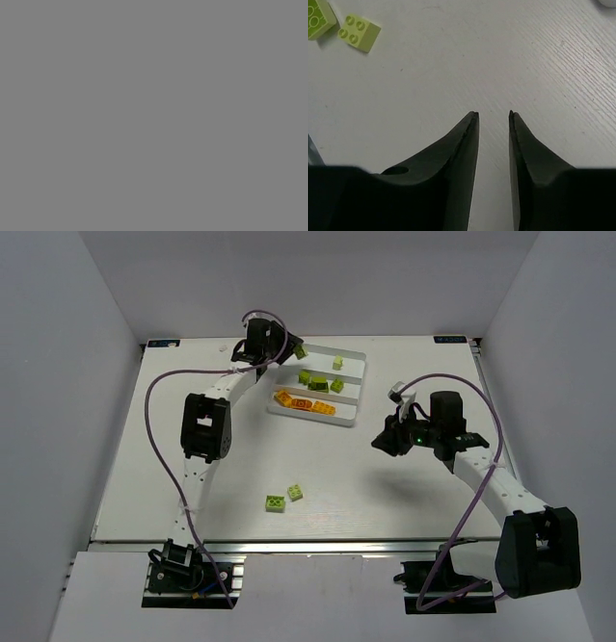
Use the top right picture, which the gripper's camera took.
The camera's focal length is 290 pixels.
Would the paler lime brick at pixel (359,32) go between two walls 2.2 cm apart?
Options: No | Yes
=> No
